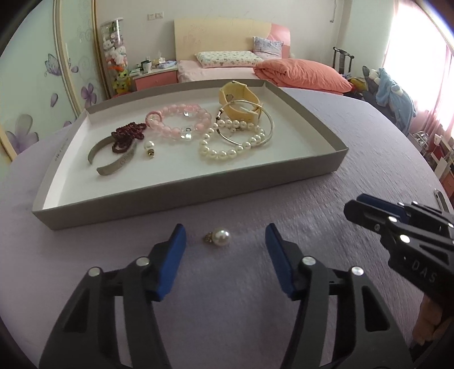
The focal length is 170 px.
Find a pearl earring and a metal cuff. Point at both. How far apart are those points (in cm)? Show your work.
Pearl earring: at (220, 236), depth ~ 11.6 cm
Metal cuff: at (104, 171), depth ~ 15.1 cm
Offset across the image ~ 13.3 cm
Depth offset = 15.1 - 11.6 = 3.5 cm
Straight-line distance = sqrt(offset across the image**2 + depth offset**2) = sqrt(13.3**2 + 3.5**2) = 13.8 cm
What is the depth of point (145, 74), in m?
1.336
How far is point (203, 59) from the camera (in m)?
1.369
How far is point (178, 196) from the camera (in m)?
0.124
